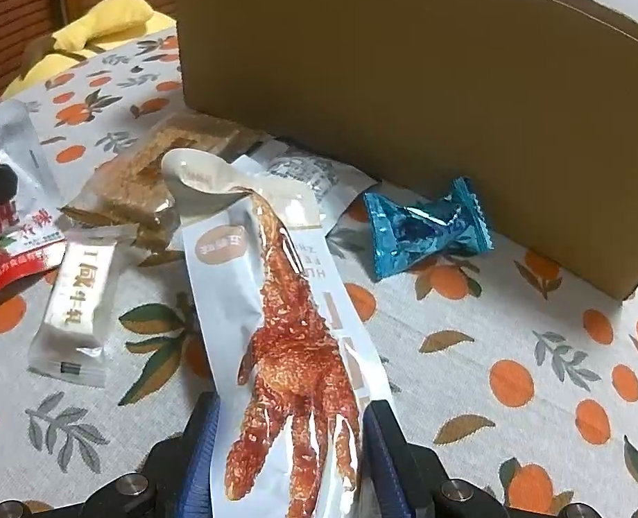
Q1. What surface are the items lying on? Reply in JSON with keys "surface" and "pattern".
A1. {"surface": "cloth-covered table", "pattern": "orange fruit and leaves on a pale background"}

Q2. How much is the distance from the pouch @ (6, 245) to the white nougat bar @ (79, 307), in cm?
A2. Estimated: 6.7cm.

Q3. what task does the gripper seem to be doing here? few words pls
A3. picking up a packaged snack

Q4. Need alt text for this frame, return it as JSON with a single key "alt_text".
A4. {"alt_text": "A gripper's two jaws around a long snack packet, with other wrapped snacks and a brown box on a patterned tablecloth"}

